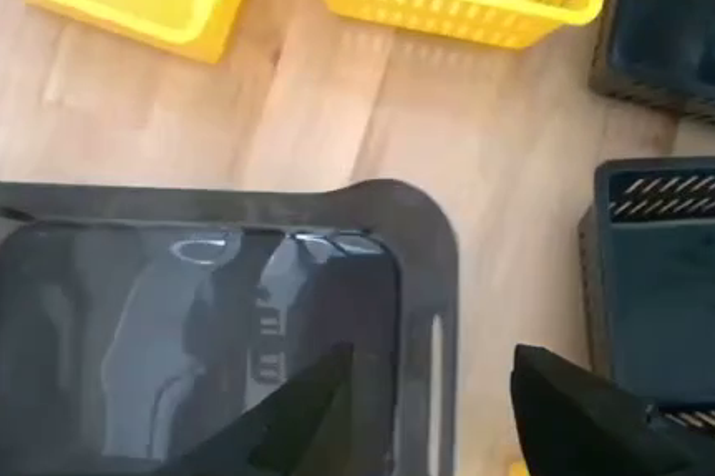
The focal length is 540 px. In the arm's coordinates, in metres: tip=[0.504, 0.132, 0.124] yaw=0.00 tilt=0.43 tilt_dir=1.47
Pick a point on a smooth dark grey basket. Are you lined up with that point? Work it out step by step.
Smooth dark grey basket: at (178, 332)
Where the gripper would land: (401, 330)
Error right in the picture: about -0.097 m
Error up in the picture: about -0.001 m
Picture right, in the arm's axes = (cos(yaw), sin(yaw)) = (cos(0.00), sin(0.00)) = (1.000, 0.000)
Picture up, in the arm's axes = (-sin(yaw), cos(yaw)) = (0.000, 1.000)
Move = error right * picture right + error up * picture up = -0.097 * (1.000, 0.000) + (-0.001) * (0.000, 1.000) = (-0.097, -0.001) m
Goal = tip + move = (0.504, 0.132) + (-0.097, -0.001) = (0.407, 0.131) m
Distance to move = sqrt((-0.097)^2 + (-0.001)^2) = 0.097 m
Lined up (within 0.02 m)? 0.097 >= 0.02, so no
